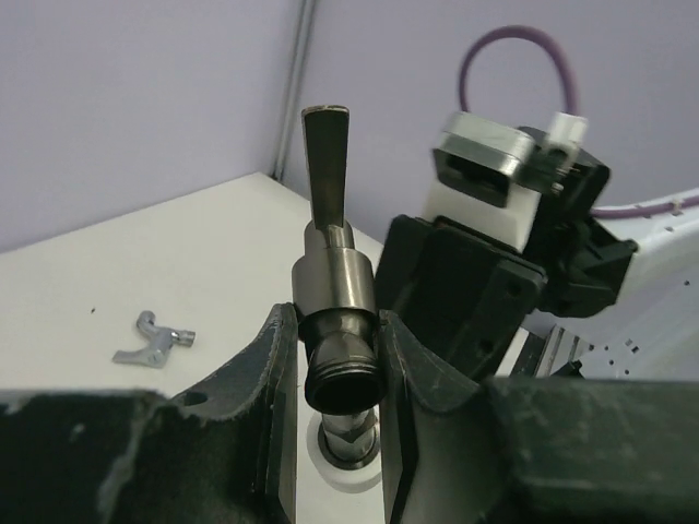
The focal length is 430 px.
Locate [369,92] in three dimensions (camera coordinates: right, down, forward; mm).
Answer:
(39, -350, 871)

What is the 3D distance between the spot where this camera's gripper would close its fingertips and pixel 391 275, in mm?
96

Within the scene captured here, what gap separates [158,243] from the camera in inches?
28.72

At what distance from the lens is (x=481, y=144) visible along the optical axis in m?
0.20

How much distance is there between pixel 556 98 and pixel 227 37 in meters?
0.57

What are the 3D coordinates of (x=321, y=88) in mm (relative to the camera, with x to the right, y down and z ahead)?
(-63, -381, 930)

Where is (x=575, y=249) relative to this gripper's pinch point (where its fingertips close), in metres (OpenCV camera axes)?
(0.160, -0.029, 0.147)

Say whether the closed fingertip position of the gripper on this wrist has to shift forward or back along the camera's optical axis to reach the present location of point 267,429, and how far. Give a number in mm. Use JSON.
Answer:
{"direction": "back", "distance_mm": 72}

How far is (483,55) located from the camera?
73.1 centimetres

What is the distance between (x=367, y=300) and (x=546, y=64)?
0.71 m

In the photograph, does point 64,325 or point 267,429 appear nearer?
point 267,429

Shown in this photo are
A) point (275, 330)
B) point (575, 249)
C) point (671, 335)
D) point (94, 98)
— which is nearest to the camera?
point (275, 330)

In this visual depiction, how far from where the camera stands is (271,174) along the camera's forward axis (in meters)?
1.07

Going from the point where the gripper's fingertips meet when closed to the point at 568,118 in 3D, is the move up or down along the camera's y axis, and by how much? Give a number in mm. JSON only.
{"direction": "up", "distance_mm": 87}

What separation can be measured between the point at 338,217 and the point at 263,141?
0.90m

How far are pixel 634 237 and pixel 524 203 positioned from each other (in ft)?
0.55

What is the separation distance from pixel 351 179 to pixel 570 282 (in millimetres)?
723

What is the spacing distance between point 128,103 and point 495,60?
1.989 feet

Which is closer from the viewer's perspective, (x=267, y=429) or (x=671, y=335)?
(x=267, y=429)

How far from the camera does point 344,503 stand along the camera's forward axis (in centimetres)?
47.1

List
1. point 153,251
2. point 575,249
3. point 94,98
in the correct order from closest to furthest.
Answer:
point 575,249 < point 94,98 < point 153,251

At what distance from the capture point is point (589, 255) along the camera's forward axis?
31.1 centimetres

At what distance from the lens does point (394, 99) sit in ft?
2.78

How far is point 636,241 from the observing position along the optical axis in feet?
1.05

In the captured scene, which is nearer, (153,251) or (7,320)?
(7,320)

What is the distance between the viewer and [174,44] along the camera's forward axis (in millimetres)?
684

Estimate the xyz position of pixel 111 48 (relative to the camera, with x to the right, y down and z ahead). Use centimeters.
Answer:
(-34.3, -31.0, 60.9)
